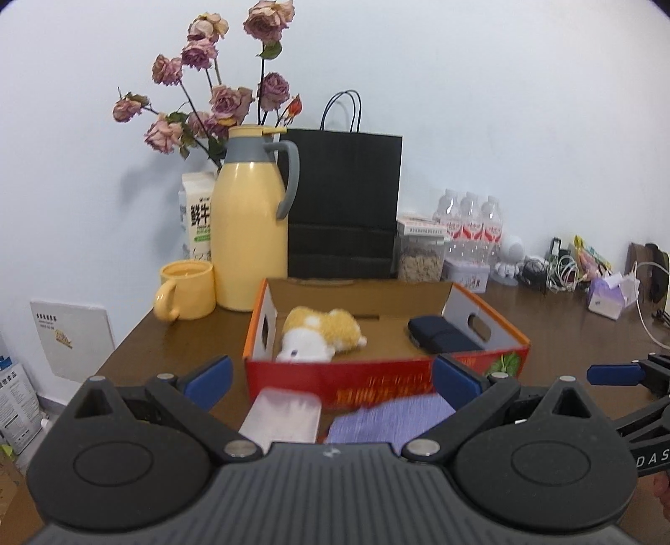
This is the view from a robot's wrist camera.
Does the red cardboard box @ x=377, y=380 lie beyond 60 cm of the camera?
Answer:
Nope.
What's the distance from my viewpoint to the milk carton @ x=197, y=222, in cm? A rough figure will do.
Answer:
It's 56 cm away.
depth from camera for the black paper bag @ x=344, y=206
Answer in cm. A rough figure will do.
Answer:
It's about 64 cm away.
